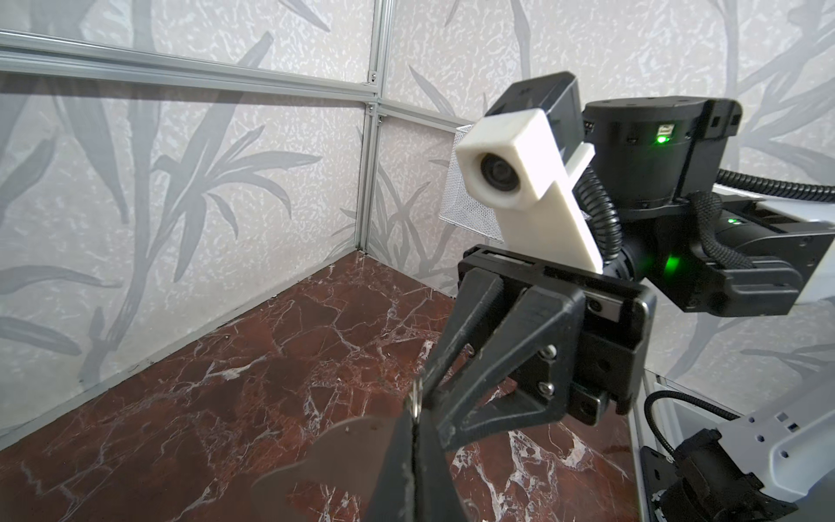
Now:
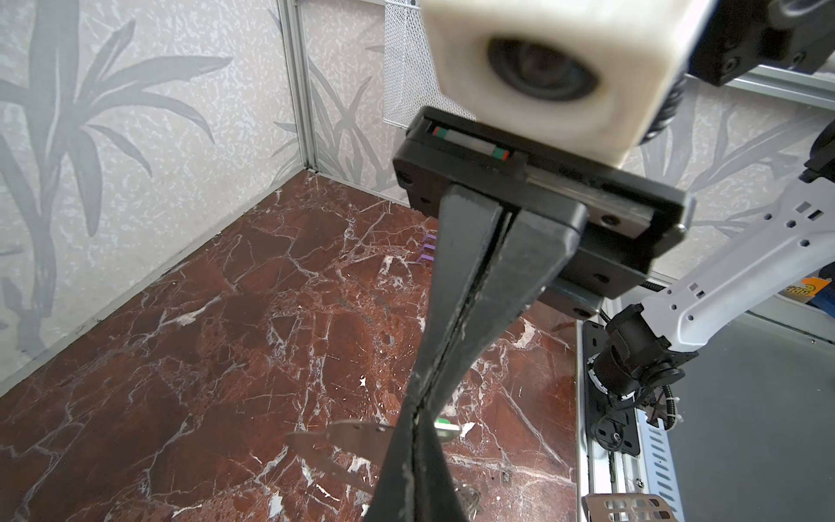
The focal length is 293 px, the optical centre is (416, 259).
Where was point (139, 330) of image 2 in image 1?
[186, 378]
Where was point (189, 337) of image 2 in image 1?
[230, 393]
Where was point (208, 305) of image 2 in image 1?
[253, 363]
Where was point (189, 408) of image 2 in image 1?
[216, 471]
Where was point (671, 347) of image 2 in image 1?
[764, 490]
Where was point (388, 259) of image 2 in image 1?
[428, 343]
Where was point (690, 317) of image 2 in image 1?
[784, 454]
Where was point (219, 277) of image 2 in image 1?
[268, 337]
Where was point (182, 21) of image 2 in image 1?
[295, 128]
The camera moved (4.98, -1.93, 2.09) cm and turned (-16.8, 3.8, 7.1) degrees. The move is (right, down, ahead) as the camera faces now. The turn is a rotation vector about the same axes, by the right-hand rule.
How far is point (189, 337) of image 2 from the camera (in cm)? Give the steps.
In image 1: (230, 393)
Lens distortion: small, but non-square pixels can throw off triangulation
Estimated depth ~ 44.1 cm
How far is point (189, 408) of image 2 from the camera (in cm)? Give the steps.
In image 1: (216, 471)
Lens distortion: small, but non-square pixels can throw off triangulation
Estimated depth ~ 38.0 cm
